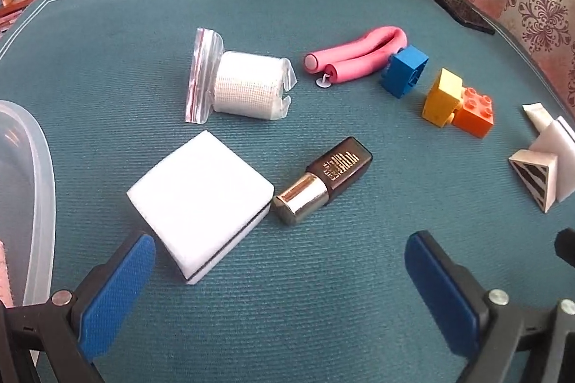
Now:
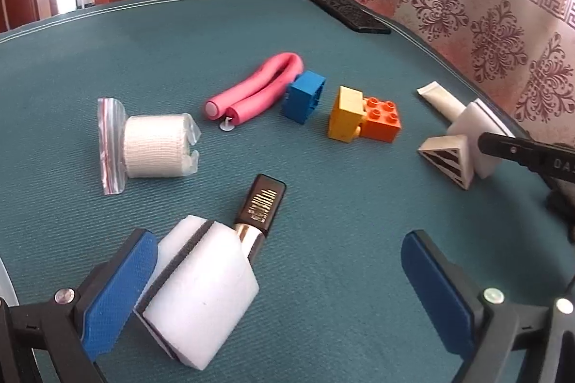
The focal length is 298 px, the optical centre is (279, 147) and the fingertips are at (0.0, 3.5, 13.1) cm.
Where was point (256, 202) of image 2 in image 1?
[334, 159]
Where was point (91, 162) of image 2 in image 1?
[178, 89]
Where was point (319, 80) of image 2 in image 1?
[422, 57]
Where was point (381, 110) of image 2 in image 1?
[478, 102]
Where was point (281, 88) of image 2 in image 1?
[383, 58]
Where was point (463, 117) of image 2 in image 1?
[552, 133]
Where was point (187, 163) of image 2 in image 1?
[278, 105]
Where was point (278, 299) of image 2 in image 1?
[336, 265]
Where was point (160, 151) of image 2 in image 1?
[252, 88]
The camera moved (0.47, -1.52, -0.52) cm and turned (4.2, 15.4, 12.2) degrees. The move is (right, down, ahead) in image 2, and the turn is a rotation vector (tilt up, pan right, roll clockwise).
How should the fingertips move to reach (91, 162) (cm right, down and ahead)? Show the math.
Same point in image 1: (178, 89)
Lens distortion: too large to triangulate
Estimated depth ~ 18.1 cm
Right of the camera ~ -13.3 cm
Down from the camera ~ 1.0 cm
Offset = (right, down, depth) - fingertips = (-13.3, 1.0, 18.1) - (0.0, 3.5, 13.1) = (-13.3, -2.5, 5.0) cm
Would closing now pinch that exact spot? no
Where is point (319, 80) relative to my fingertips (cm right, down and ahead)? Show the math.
Same point in image 1: (422, 57)
Lens distortion: too large to triangulate
Estimated depth ~ 23.8 cm
Right of the camera = (x - centre x) * depth / focal length = (319 - 279) * 23.8 / 298 = 3.2 cm
Down from the camera = (y - centre y) * depth / focal length = (80 - 147) * 23.8 / 298 = -5.4 cm
Offset = (right, down, depth) - fingertips = (3.2, -5.4, 23.8) - (0.0, 3.5, 13.1) = (3.2, -8.9, 10.7) cm
Would closing now pinch that exact spot? no
